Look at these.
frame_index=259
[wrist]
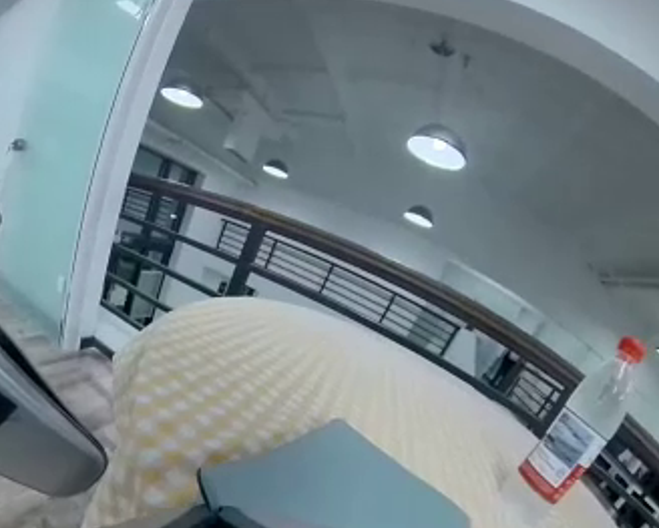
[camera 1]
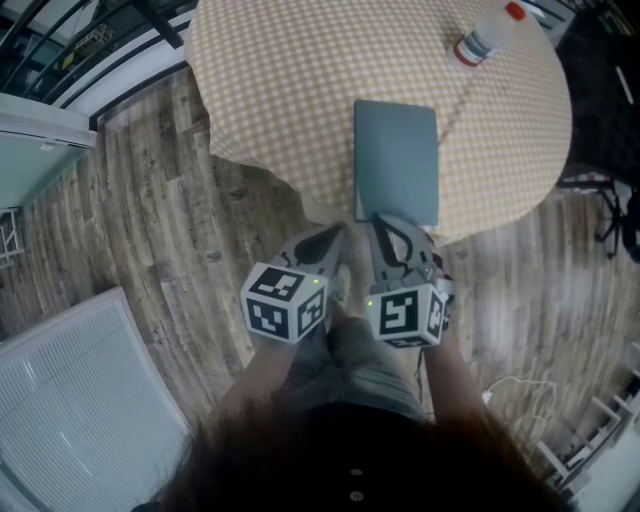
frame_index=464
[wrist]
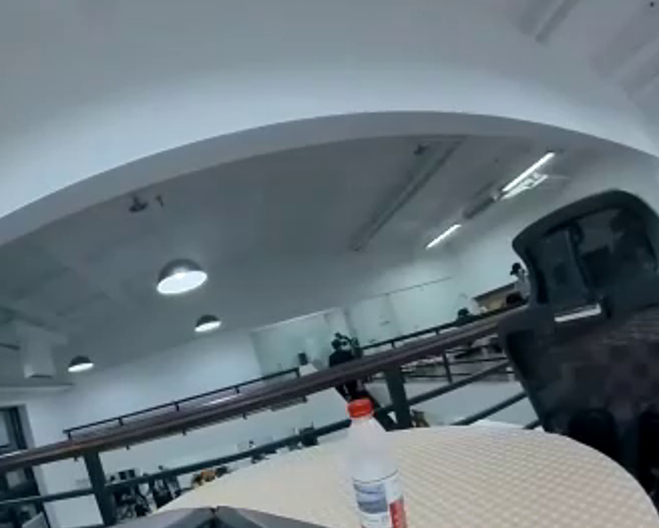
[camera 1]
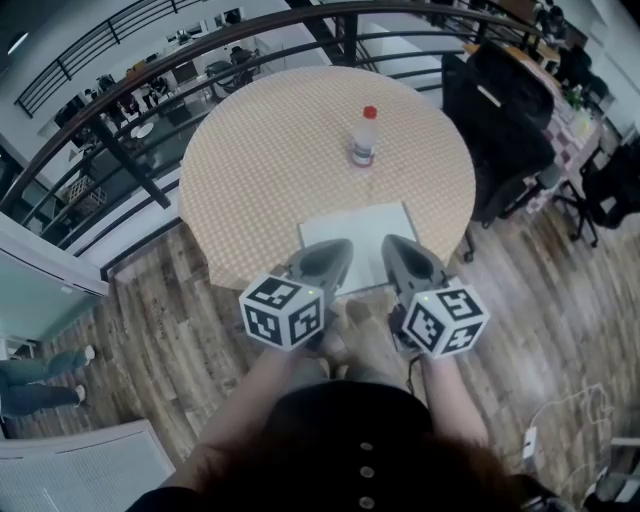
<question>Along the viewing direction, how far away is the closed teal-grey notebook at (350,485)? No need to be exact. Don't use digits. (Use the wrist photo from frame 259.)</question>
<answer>One hundred seventy-five millimetres</answer>
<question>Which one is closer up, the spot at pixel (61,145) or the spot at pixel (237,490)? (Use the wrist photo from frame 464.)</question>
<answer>The spot at pixel (237,490)</answer>
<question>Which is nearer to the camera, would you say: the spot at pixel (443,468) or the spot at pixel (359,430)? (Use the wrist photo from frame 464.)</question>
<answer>The spot at pixel (359,430)</answer>
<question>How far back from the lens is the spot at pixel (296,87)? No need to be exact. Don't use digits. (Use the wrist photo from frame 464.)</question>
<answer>One thousand six hundred fifty millimetres</answer>
